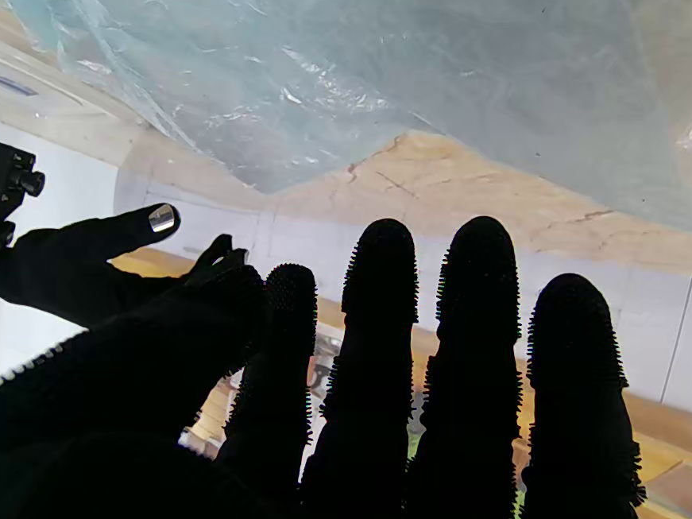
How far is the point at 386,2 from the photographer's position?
0.146 metres

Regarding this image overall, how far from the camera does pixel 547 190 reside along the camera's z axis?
280 millimetres

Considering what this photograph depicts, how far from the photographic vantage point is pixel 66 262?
275mm

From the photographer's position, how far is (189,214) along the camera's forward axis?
1.027 m

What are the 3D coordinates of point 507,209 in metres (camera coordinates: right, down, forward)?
(0.129, -0.040, 0.348)

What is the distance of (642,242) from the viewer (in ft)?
1.076

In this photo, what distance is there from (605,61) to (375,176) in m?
0.234

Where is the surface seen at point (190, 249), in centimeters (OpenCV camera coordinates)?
(-36.0, -2.3, 101.2)

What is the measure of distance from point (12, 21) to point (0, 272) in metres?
0.154

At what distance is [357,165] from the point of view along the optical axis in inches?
14.04

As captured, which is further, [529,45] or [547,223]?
[547,223]

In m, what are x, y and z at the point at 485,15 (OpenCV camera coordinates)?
(0.043, -0.076, 0.138)

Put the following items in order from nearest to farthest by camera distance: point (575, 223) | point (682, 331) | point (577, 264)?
point (575, 223), point (682, 331), point (577, 264)

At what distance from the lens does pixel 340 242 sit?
72.2 centimetres

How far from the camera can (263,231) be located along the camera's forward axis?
0.855m

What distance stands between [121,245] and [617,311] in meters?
0.437

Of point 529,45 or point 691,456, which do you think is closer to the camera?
point 529,45

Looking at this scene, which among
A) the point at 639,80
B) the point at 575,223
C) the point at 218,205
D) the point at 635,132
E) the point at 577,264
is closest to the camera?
the point at 639,80

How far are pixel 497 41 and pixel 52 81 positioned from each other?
0.347 m

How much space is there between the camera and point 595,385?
100mm

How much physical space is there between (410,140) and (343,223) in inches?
18.01

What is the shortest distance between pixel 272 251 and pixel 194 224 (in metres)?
0.284

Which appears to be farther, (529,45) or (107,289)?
(107,289)
